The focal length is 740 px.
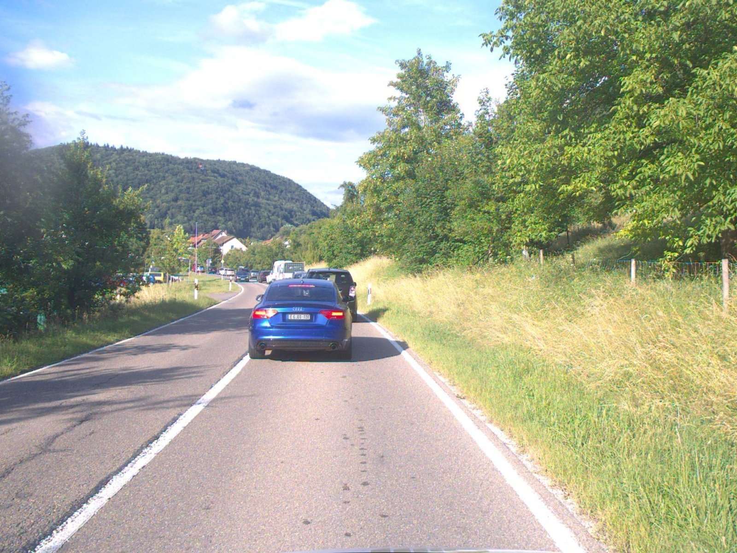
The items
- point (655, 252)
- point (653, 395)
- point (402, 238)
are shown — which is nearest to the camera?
point (653, 395)

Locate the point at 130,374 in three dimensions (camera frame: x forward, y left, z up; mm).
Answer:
(11006, 3483, -1374)

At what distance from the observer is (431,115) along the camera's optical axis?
47.1 metres

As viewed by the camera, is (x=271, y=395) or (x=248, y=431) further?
(x=271, y=395)

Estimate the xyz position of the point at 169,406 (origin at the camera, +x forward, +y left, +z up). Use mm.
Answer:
(8487, 2248, -1400)

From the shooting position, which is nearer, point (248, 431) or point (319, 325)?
point (248, 431)

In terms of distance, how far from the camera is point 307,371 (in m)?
11.6

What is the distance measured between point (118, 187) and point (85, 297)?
11.5 ft

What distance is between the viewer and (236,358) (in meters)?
13.3

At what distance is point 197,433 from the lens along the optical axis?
7.15 metres

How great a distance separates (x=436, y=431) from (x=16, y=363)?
7275 millimetres

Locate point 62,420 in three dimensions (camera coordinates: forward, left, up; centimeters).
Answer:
(771, 313, -140)

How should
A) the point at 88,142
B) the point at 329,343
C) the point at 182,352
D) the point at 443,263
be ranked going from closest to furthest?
the point at 329,343 < the point at 182,352 < the point at 88,142 < the point at 443,263

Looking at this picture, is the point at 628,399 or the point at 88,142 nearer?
the point at 628,399

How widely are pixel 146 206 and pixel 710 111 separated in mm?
16274

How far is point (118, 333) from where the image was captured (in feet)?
57.4

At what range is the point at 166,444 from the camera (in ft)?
21.9

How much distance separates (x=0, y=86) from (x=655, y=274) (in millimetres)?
15082

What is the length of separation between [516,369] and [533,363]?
291 mm

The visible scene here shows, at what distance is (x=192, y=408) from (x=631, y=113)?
952 cm

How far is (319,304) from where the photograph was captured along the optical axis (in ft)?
41.1

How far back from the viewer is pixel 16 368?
36.9 feet

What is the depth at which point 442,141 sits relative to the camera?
135ft
